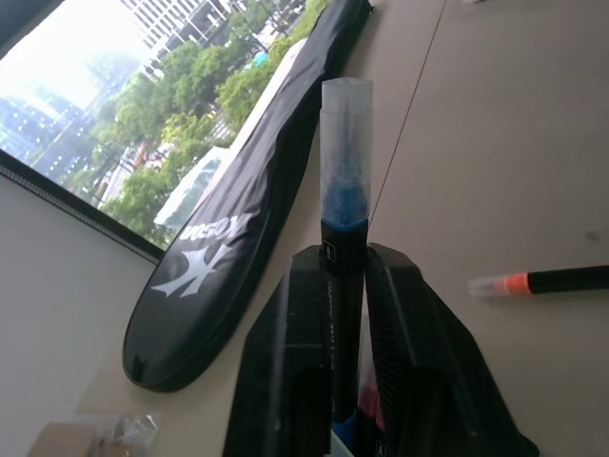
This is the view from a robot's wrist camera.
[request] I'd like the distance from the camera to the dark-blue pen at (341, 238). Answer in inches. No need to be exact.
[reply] About 4 in
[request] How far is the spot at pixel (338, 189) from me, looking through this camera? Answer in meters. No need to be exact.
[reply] About 0.09 m
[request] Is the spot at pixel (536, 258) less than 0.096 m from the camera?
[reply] No
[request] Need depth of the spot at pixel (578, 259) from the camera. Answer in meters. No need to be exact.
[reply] About 0.19 m
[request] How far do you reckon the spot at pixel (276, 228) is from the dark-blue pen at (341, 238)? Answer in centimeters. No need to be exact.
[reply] About 31 cm
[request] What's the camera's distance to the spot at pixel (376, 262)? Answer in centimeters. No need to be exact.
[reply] About 9 cm
